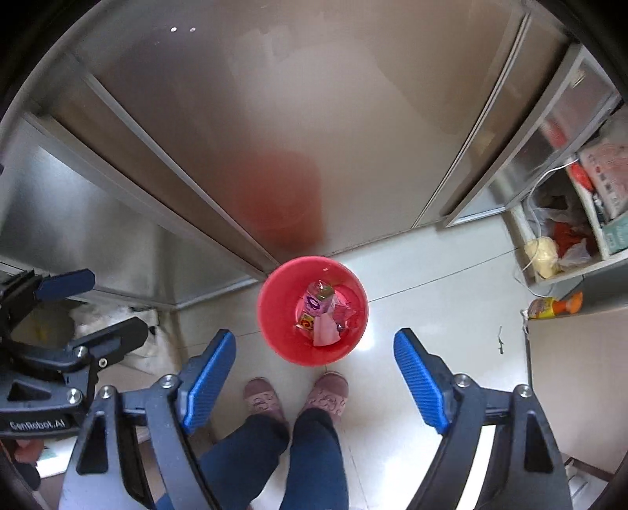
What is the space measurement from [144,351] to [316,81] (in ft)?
2.372

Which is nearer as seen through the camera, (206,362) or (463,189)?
(206,362)

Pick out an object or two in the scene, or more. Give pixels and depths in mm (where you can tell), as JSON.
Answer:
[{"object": "red plastic bin", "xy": [275, 292], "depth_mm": 481}, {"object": "orange-yellow packet", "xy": [554, 306]}]

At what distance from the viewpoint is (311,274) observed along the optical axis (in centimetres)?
51.2

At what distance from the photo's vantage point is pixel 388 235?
0.618 meters

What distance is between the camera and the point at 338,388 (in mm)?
556

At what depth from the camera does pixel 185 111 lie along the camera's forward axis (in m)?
0.133

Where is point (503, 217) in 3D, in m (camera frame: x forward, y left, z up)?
(0.640, -0.657, 0.176)

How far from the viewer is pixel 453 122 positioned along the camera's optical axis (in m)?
0.219

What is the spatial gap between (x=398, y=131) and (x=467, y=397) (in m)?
0.263

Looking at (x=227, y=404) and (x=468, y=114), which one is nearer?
(x=468, y=114)

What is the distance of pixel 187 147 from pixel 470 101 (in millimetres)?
302

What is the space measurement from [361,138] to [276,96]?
11.4 cm

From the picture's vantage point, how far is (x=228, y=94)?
5.30 inches

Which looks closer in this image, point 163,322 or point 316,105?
point 316,105

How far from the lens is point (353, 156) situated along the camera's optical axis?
0.263 metres

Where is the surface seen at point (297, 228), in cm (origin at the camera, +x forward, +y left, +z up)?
(42.9, 3.4, 6.9)

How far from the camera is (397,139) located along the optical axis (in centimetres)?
24.3
